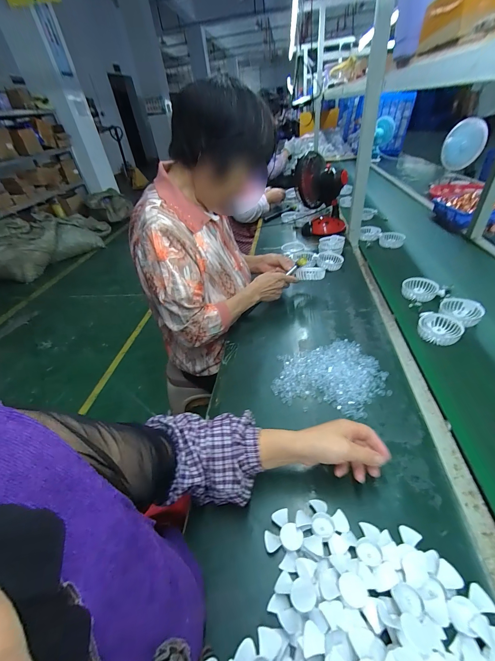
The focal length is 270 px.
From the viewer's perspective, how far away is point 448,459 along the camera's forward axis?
44.1cm

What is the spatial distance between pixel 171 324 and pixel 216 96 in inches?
18.75

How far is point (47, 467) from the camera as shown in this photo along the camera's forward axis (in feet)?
0.587

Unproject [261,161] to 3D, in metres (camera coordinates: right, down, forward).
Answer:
(0.032, -0.388, 0.627)

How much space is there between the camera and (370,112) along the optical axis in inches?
35.21

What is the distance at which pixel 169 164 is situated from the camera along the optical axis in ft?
2.225

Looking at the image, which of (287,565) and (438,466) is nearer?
(287,565)

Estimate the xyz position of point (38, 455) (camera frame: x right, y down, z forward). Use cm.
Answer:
(-13.7, 8.2, 17.8)

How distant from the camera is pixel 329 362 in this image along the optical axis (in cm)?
61.8

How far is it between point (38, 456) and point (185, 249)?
0.521m

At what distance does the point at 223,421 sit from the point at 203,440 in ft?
0.128

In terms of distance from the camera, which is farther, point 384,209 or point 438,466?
point 384,209

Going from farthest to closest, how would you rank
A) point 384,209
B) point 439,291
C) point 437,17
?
point 384,209
point 439,291
point 437,17

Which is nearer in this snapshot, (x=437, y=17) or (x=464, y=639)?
(x=464, y=639)

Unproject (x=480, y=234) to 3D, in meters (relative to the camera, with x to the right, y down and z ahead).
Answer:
(0.924, -0.380, 1.078)

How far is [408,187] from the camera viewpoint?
1956 mm

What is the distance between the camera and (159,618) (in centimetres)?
21.9

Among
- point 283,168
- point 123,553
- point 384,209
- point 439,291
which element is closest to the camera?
point 123,553

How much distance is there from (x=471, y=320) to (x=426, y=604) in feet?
2.030

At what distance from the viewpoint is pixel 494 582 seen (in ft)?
1.074

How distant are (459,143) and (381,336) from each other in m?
1.701

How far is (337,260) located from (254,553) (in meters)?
0.896

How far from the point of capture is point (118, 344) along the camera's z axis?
7.269 ft
